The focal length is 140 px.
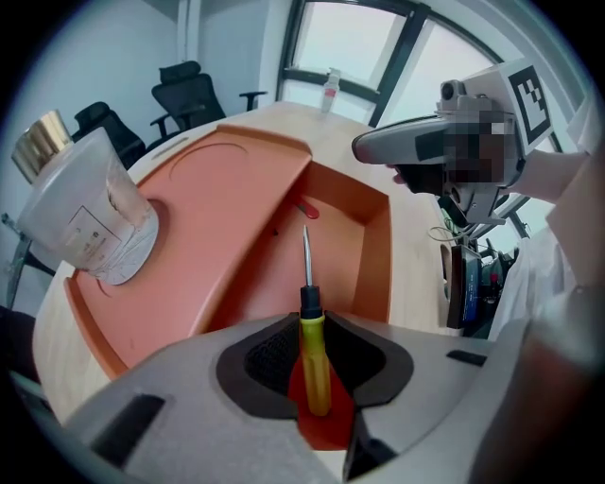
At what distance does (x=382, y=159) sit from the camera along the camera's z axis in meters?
0.098

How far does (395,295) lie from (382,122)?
1387 millimetres

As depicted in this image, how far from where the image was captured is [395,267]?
7.18 inches

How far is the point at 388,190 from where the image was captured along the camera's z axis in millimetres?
283

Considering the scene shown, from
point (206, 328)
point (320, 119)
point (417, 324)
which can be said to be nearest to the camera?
point (206, 328)

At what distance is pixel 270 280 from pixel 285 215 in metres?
0.082

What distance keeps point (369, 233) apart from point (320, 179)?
3.64 inches

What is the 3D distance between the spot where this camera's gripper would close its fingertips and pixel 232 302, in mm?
77

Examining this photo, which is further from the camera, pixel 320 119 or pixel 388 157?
pixel 320 119

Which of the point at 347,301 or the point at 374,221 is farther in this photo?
the point at 374,221

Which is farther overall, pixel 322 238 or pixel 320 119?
pixel 320 119

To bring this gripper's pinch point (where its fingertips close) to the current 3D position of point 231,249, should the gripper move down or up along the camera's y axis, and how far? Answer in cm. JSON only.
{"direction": "up", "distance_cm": 5.0}

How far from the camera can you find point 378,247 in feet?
0.457

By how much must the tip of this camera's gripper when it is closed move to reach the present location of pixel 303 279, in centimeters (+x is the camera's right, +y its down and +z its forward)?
(-1.0, -1.6, 3.3)

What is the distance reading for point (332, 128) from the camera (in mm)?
426

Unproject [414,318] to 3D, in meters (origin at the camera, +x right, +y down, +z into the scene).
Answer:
(0.142, 0.099, 0.149)

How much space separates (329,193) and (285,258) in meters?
0.104

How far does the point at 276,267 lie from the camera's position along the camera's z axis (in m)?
0.143

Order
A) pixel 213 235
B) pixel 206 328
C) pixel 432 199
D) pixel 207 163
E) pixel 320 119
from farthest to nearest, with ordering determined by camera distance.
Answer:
pixel 320 119 → pixel 432 199 → pixel 207 163 → pixel 213 235 → pixel 206 328

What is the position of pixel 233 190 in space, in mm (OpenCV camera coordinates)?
(-56, -41, 101)

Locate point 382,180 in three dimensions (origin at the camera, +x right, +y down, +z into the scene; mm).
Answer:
(180, -149, 299)

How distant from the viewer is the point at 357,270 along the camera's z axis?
16.1 centimetres

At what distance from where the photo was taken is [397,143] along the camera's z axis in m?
0.083

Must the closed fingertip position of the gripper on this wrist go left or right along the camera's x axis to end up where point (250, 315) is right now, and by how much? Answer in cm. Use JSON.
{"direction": "left", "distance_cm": 5.8}

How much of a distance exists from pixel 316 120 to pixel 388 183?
38.5 centimetres

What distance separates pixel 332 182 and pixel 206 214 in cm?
14.2

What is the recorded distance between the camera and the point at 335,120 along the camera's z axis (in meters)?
0.495
